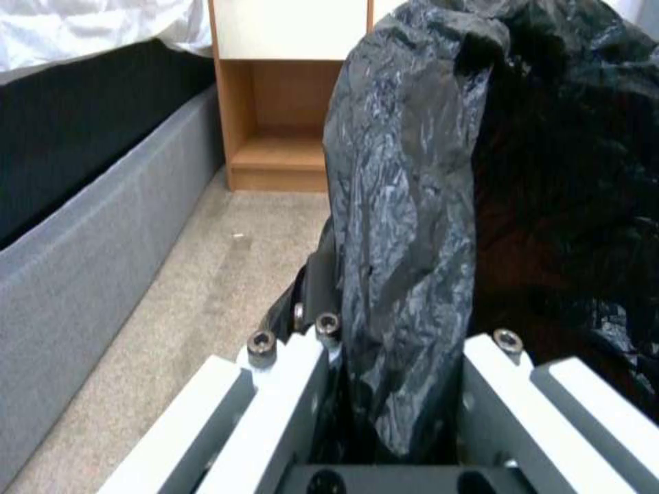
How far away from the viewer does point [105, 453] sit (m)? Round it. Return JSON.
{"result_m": 0.43}

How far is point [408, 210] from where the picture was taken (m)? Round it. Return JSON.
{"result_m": 0.09}

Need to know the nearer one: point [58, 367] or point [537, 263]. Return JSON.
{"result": "point [537, 263]"}

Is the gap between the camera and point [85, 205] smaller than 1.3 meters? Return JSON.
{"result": true}

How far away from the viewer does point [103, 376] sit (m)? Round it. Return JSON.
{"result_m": 0.52}

